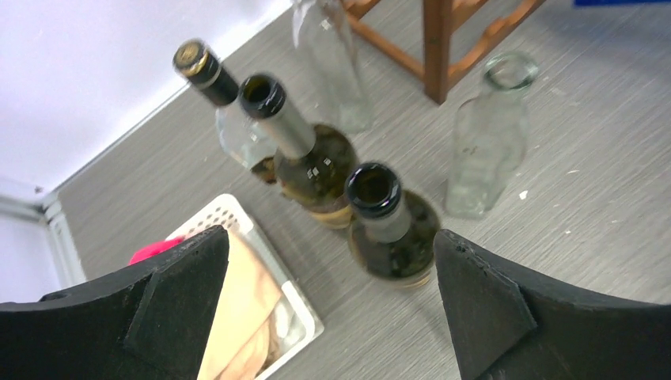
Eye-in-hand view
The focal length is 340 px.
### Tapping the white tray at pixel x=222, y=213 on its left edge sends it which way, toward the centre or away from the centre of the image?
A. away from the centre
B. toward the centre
B

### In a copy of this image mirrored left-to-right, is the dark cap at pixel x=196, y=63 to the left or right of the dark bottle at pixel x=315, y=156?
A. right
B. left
A

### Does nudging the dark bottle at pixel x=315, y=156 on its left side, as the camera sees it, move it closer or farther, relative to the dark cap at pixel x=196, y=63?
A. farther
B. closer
A

